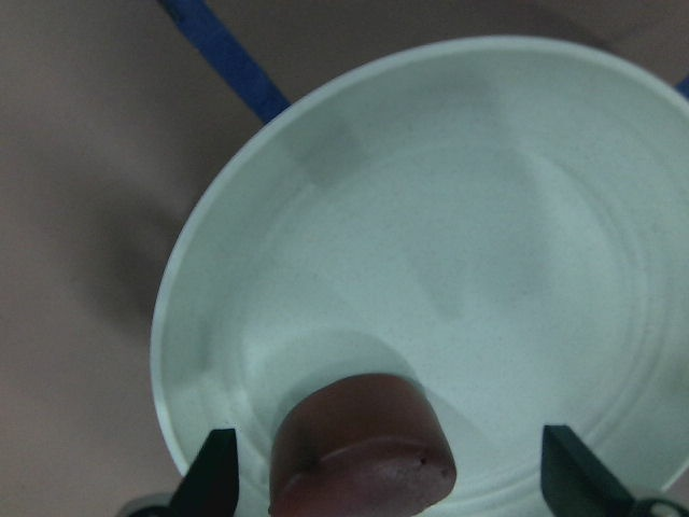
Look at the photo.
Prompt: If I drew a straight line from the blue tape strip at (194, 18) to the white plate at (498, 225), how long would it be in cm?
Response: roughly 11.3 cm

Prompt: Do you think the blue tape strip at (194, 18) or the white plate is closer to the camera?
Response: the blue tape strip

